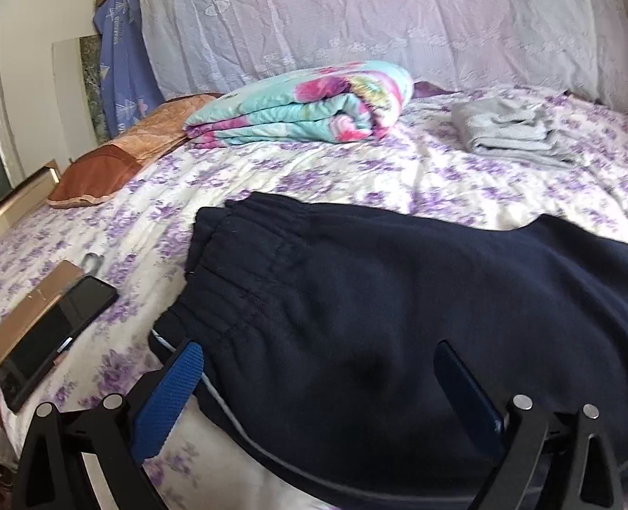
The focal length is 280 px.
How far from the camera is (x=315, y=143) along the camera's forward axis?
0.451 m

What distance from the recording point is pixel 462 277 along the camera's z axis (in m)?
0.147

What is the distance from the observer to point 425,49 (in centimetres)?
59.5

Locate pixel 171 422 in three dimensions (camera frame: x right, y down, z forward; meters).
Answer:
(-0.048, 0.055, 0.073)

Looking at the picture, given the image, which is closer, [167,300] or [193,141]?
[167,300]

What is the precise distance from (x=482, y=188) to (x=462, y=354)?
0.248m

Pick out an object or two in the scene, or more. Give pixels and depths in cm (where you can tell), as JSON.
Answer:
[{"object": "purple-flowered bedsheet", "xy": [320, 174], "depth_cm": 33.5}, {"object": "folded grey garment", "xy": [504, 133], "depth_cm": 35.8}, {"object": "brown pillow", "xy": [104, 170], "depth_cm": 45.1}, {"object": "black phone", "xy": [58, 335]}, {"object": "folded floral quilt", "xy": [311, 101], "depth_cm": 44.1}]

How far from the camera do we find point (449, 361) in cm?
9.1

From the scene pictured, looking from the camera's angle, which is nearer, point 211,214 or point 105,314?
point 211,214

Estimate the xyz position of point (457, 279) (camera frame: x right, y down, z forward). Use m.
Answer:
(0.082, 0.014, 0.147)

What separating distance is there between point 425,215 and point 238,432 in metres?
0.241

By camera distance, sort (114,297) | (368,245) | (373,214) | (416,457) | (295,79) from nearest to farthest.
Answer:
(416,457), (368,245), (373,214), (114,297), (295,79)

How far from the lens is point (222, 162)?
42.6cm

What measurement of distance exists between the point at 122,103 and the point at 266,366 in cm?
147.9

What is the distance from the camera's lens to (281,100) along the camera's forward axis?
17.67 inches

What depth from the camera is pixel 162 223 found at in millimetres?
303

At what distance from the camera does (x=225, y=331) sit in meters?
0.129

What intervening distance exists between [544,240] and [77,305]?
428 millimetres
